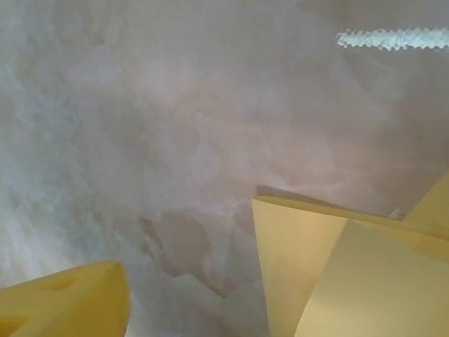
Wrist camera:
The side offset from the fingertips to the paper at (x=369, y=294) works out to 14 millimeters right.
